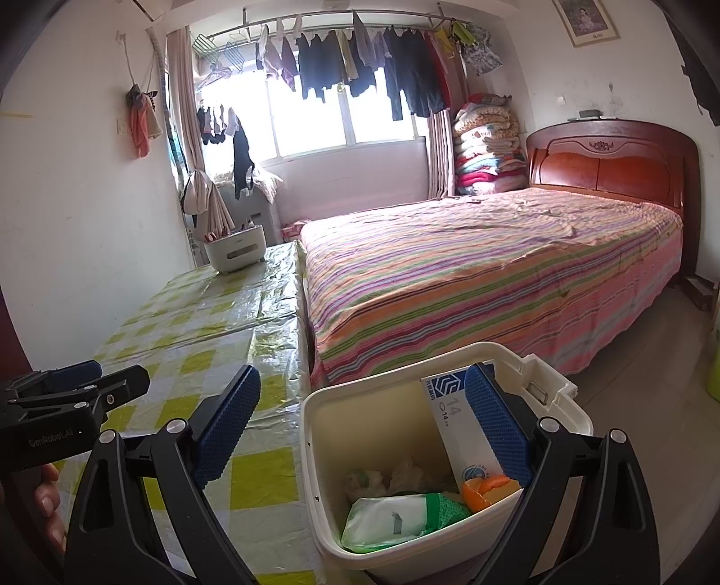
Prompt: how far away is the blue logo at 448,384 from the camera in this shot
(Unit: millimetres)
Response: 226 millimetres.

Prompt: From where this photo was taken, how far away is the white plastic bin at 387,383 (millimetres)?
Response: 212 millimetres or so.

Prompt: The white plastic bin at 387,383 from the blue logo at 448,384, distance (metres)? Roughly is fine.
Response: I'd say 0.06 metres.

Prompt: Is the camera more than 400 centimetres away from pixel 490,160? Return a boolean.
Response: False

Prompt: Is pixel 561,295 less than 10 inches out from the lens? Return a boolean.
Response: False

